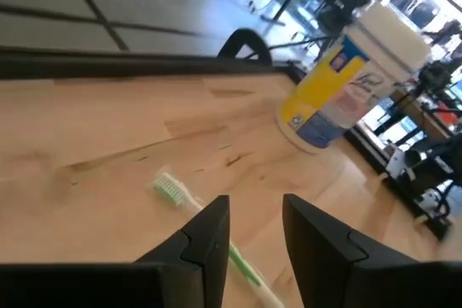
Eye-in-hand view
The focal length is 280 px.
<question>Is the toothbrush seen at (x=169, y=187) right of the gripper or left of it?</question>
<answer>left</answer>
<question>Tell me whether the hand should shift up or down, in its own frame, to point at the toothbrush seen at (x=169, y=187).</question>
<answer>down</answer>
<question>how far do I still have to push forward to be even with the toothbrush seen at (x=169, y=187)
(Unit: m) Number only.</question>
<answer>0.133</answer>
